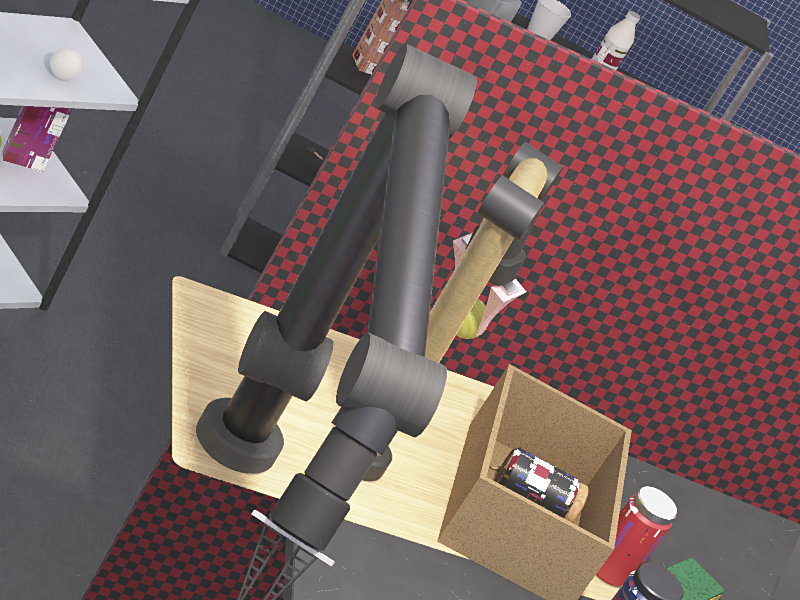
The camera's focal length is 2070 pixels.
1. How far is the spot at pixel column 603, row 422 from me, looking through this camera?
2.94 m
2. What's the depth of the jar at column 543, row 484 in this frame?
2.84 m
3. Of the spot at pixel column 686, row 341 and the spot at pixel column 367, row 462, is the latter farther from the camera?
no
4. Of the spot at pixel column 542, row 488 and the spot at pixel column 97, row 16, which is a longer way from the camera?
the spot at pixel column 97, row 16
